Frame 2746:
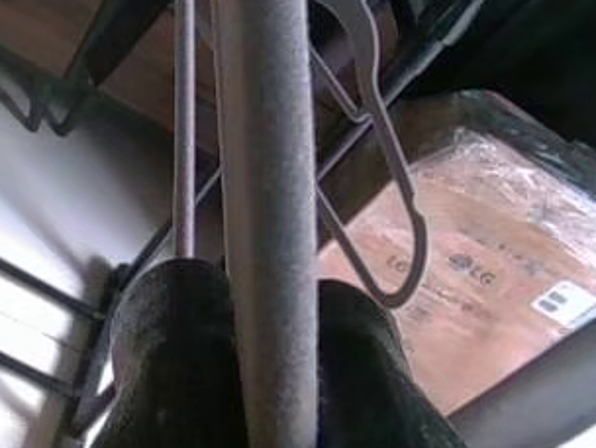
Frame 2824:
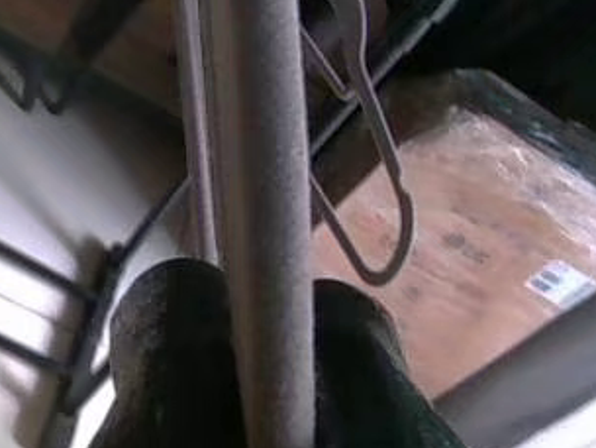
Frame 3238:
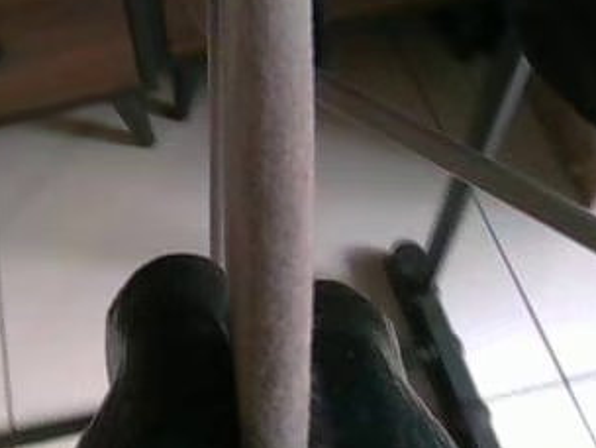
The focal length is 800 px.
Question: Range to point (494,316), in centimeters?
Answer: 83.4

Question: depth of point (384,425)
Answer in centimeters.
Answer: 6.6

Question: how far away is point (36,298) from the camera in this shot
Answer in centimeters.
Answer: 82.2

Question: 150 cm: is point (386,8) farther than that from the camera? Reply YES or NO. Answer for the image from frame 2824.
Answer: NO.

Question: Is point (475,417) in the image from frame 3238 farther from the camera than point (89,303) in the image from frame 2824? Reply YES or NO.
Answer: NO.

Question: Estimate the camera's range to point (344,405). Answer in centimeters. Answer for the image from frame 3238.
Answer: 6.7

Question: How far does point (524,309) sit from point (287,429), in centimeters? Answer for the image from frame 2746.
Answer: 119.4

